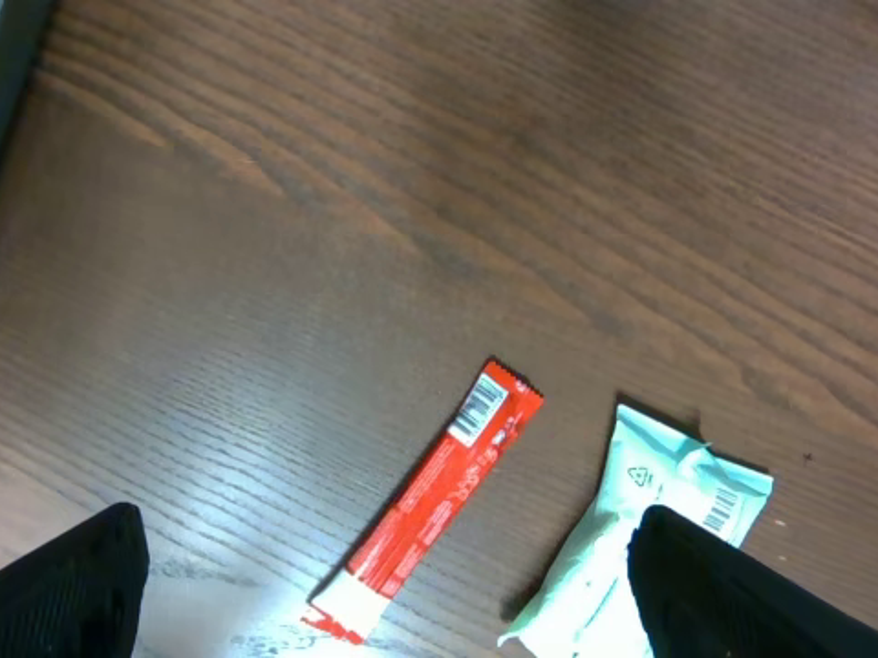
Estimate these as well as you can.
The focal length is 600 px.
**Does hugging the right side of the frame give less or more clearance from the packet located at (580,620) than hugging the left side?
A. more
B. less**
B

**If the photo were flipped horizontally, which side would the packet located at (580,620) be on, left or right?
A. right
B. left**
B

